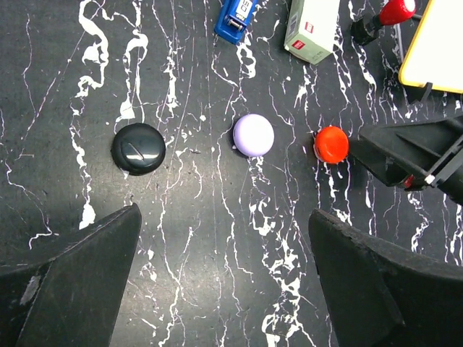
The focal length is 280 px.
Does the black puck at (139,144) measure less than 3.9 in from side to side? Yes.
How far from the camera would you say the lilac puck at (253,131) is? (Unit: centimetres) 31.6 cm.
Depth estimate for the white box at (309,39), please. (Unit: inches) 13.4 in.
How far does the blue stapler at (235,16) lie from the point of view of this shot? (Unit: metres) 0.304 m.
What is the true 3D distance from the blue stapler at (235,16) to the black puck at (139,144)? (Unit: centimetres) 17.5 cm.
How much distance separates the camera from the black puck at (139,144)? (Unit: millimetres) 264 mm.
